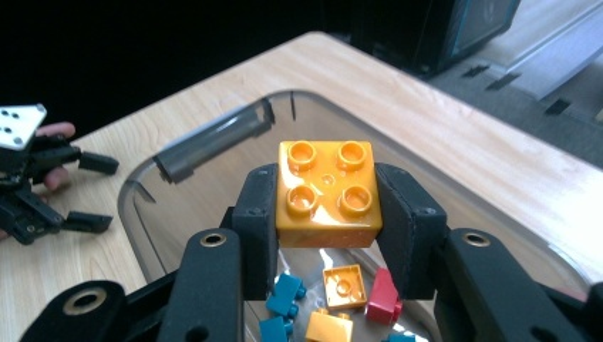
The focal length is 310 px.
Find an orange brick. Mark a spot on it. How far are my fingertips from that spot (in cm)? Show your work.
Where the fingertips would meet: at (324, 189), depth ≈ 11.2 cm
Orange brick: at (327, 194), depth ≈ 9.6 cm
Forward = object depth - fingertip depth = 9.6 - 11.2 = -1.6 cm
Right of the fingertips ≈ 0.0 cm
Down from the fingertips ≈ 0.1 cm
Straight-line distance = sqrt(forward^2 + right^2 + down^2) = sqrt((-1.6)^2 + 0.0^2 + 0.1^2) = 1.6 cm
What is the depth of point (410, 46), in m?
1.389
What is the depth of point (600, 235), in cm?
28.2
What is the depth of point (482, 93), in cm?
140.7
